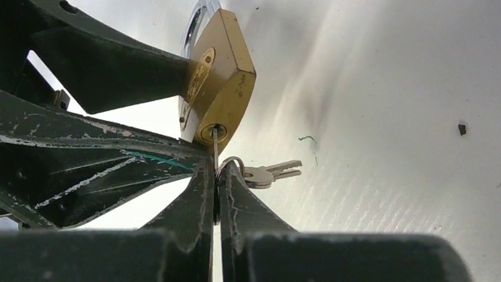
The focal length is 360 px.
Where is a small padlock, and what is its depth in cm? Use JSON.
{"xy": [217, 92], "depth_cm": 14.7}
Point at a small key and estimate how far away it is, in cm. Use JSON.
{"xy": [261, 176], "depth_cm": 15.8}
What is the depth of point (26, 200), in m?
0.15
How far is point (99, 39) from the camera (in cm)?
17.2
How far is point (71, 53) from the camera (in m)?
0.18
